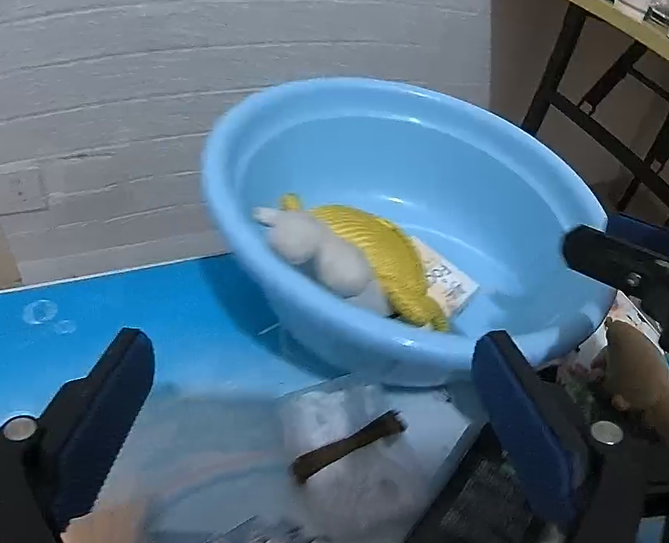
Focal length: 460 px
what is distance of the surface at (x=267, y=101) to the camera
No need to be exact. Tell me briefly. Maybe 29 cm.
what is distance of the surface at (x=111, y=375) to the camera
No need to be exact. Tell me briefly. Maybe 9 cm.
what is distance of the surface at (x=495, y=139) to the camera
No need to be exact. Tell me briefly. Maybe 33 cm.
